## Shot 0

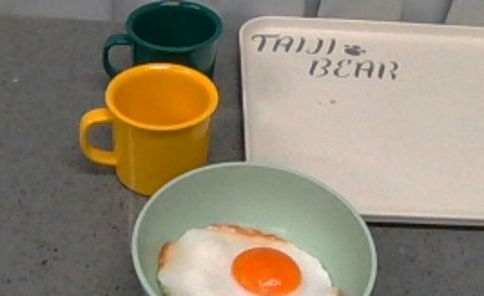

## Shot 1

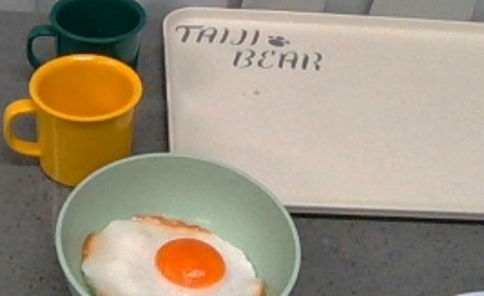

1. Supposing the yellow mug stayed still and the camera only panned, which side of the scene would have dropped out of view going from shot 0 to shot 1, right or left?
Left.
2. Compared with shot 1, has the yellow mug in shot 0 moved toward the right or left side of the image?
Right.
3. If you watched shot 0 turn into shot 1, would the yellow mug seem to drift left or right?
Left.
